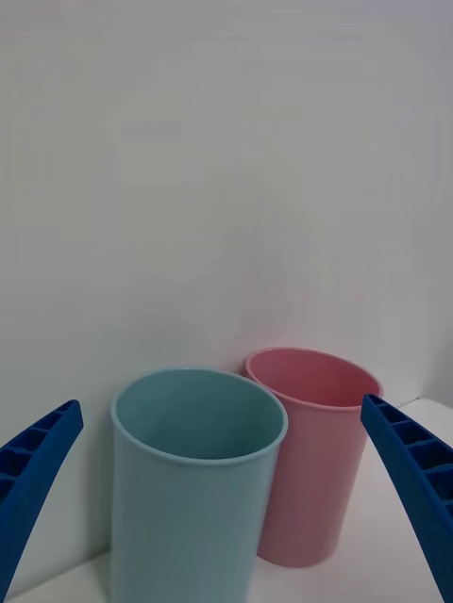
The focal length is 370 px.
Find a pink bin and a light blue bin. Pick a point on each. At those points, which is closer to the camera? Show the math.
Pink bin: at (318, 464), depth: about 40.6 cm
Light blue bin: at (193, 472), depth: about 28.1 cm
Depths: 28.1 < 40.6
Closer: light blue bin
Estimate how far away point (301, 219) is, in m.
0.49
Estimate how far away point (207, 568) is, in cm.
31.5
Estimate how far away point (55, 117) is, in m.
0.29
